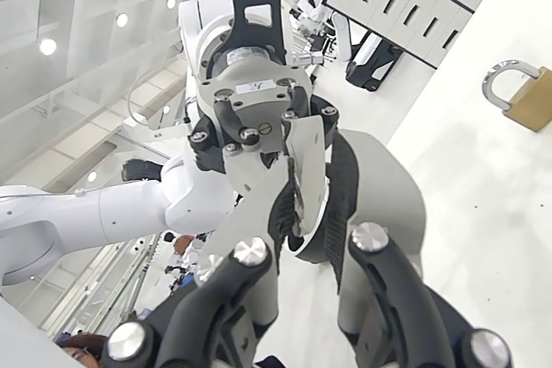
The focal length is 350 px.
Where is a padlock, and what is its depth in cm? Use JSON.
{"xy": [546, 93], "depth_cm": 25.4}
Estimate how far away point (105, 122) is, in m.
5.450
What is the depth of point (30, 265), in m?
0.502
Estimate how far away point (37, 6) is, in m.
3.603
